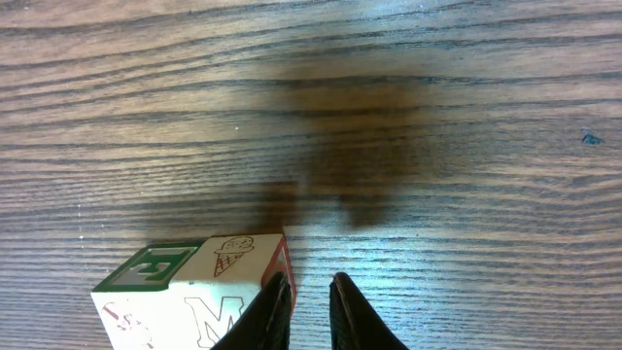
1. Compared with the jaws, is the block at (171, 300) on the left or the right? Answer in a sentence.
The lateral correction needed for the block at (171, 300) is to the left.
